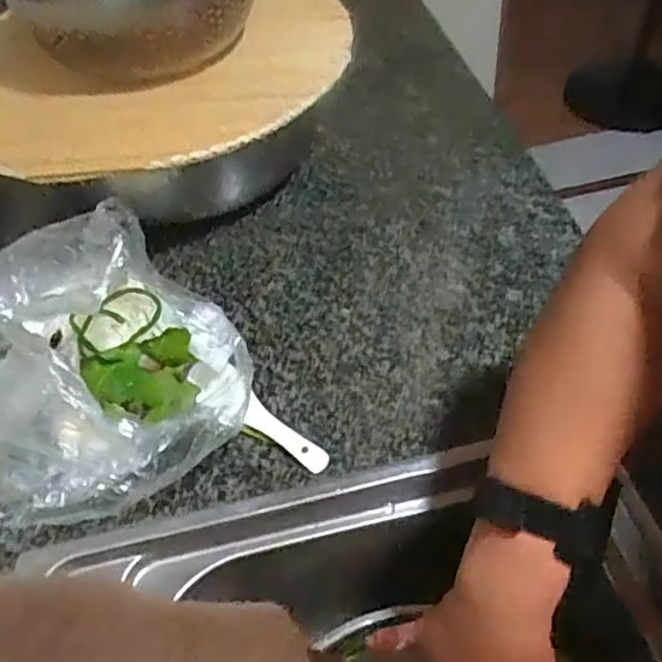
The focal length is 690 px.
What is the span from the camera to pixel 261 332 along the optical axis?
0.598m

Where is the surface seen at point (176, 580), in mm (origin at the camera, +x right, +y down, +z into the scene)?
(-108, 174, 479)

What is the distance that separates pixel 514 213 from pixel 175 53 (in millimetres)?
342

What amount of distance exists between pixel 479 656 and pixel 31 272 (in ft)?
1.303

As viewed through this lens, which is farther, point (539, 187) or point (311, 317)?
point (539, 187)

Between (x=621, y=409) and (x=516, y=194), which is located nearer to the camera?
(x=621, y=409)

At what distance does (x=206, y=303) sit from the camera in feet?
1.696

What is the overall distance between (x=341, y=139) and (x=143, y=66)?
0.230 m

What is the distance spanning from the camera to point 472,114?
32.10 inches

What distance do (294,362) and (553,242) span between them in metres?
0.267

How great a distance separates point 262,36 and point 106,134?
0.191 m

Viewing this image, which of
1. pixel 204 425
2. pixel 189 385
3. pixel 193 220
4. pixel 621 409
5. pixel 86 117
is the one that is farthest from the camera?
pixel 193 220

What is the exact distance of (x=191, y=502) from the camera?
497 mm

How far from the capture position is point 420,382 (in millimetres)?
550

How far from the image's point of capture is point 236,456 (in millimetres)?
523

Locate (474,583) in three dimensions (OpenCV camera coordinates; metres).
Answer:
(0.080, 0.141, 0.381)

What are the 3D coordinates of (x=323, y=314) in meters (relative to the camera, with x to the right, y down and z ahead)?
(-0.007, -0.014, 0.615)

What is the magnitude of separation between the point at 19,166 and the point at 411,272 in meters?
0.339

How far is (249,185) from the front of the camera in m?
0.692

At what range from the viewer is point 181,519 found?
1.592 ft

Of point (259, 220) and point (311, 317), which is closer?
point (311, 317)

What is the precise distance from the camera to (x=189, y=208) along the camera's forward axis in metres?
0.656

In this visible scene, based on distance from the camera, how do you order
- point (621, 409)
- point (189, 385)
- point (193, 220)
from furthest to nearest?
point (193, 220)
point (189, 385)
point (621, 409)
